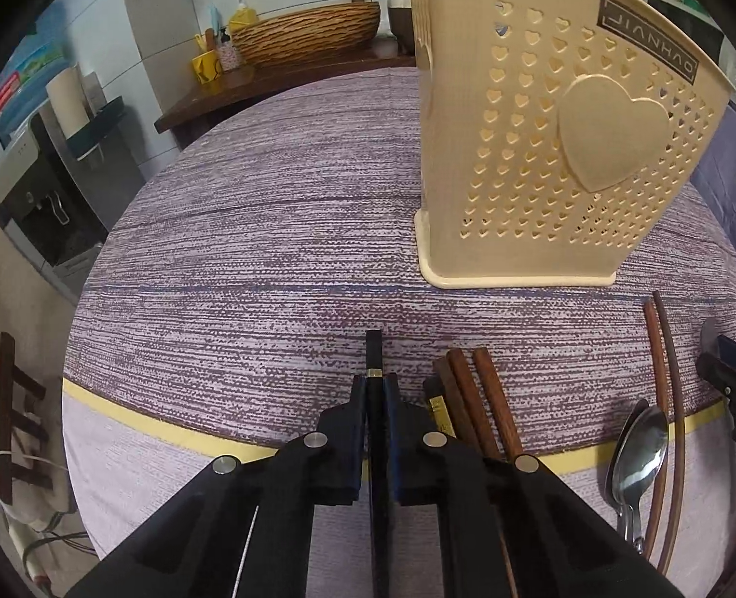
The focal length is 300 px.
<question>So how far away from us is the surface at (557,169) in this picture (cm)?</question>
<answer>8.4 centimeters</answer>
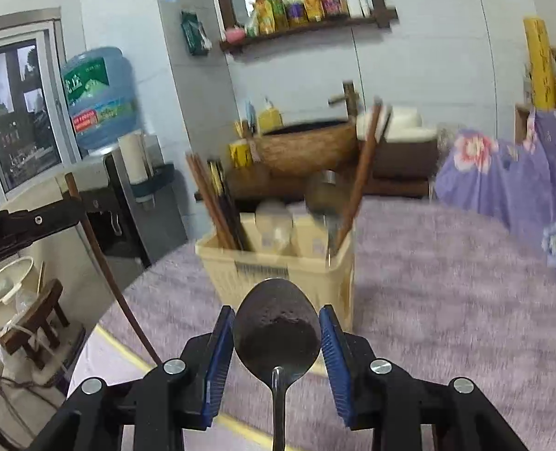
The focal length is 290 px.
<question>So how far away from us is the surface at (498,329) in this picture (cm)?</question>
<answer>25.1 centimeters</answer>
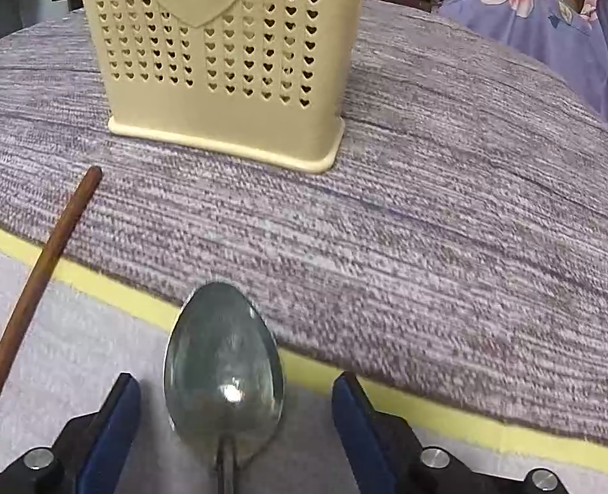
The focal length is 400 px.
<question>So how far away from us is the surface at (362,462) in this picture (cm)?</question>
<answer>8.7 centimeters</answer>
